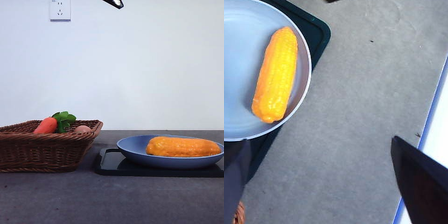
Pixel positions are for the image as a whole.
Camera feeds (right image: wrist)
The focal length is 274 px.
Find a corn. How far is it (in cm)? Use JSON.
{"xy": [275, 74], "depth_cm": 36.0}
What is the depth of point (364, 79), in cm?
43.1
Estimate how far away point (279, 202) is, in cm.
35.4
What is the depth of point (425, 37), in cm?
47.8
